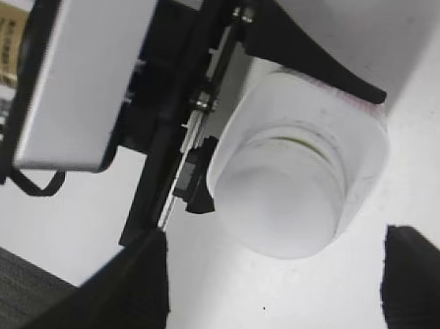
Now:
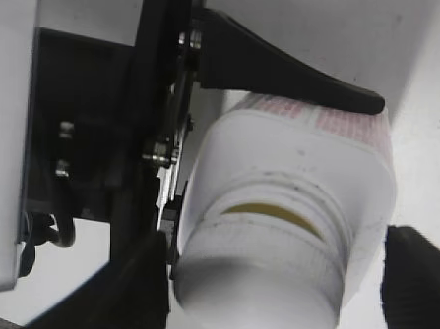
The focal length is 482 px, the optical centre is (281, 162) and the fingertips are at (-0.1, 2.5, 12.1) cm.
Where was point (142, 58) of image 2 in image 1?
[203, 21]
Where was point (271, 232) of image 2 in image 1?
[301, 154]
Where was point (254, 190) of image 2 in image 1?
[287, 129]
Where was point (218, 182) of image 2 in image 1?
[256, 123]
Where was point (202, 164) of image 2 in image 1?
[242, 111]
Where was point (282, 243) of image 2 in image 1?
[308, 162]
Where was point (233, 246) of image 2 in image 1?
[271, 159]
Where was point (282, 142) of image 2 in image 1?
[311, 100]
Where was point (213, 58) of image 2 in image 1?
[259, 32]
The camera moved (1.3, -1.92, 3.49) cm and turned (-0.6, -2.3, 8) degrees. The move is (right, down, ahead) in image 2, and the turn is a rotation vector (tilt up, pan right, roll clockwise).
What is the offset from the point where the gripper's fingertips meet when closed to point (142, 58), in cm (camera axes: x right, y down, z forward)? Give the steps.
In image 1: (203, 21)
Lens distortion: small
Without the rotation = (203, 21) rotated by (0.6, 2.3, -8) degrees = (203, 27)
Shift in x = 203 - 142 = 61 px
Pixels from centre = 203 - 281 = -78 px
Depth = (focal length * move right - pixels from centre * move ahead) / shift = (482 * 1.3 - (-78) * 3.49) / 61 = (626.6 - (-272.22)) / 61 = 898.82 / 61 = 14.7 cm
Right of the camera = (x - centre x) * depth / focal length = (142 - 281) * 14.7 / 482 = -4.2 cm
Down from the camera = (y - centre y) * depth / focal length = (58 - 162) * 14.7 / 482 = -3.2 cm
Offset = (right, down, depth) - fingertips = (-4.2, -3.2, 14.7) - (-0.1, 2.5, 12.1) = (-4.1, -5.7, 2.6) cm
Between the fingers? no
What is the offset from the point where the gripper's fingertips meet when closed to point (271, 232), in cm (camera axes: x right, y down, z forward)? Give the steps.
In image 1: (301, 154)
Lens distortion: small
Without the rotation = (301, 154) rotated by (0.6, 2.3, -8) degrees = (319, 145)
Shift in y = 145 - 232 = -87 px
Pixels from centre = 145 - 162 = -17 px
Depth = (focal length * move down - pixels from centre * move ahead) / shift = (482 * (-1.92) - (-17) * 3.49) / (-87) = (-925.44 - (-59.33)) / (-87) = -866.11 / (-87) = 10.0 cm
Right of the camera = (x - centre x) * depth / focal length = (271 - 281) * 10.0 / 482 = -0.2 cm
Down from the camera = (y - centre y) * depth / focal length = (232 - 162) * 10.0 / 482 = 1.5 cm
Offset = (right, down, depth) - fingertips = (-0.2, 1.5, 10.0) - (-0.1, 2.5, 12.1) = (-0.1, -1.0, -2.1) cm
Between the fingers? no
